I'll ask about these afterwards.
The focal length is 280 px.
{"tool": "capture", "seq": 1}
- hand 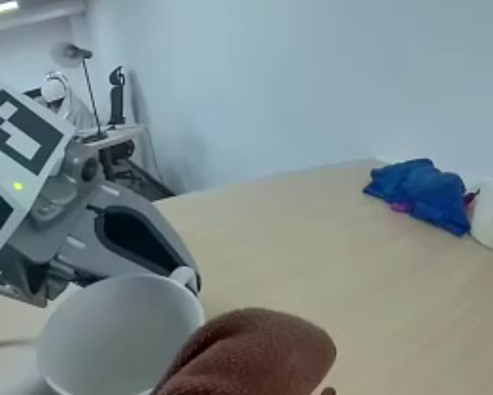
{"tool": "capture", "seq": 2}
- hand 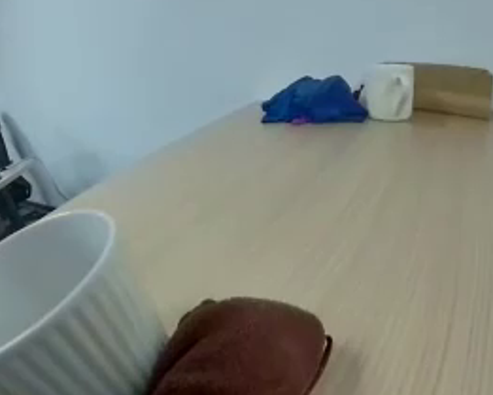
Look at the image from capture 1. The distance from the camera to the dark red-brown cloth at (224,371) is 9.7 centimeters.
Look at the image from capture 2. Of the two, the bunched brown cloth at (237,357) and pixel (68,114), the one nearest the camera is the bunched brown cloth at (237,357).
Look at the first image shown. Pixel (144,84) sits 252.9 centimeters from the camera.
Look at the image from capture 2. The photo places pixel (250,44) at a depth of 83.5 centimeters.
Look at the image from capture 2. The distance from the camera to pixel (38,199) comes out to 281.8 centimeters.
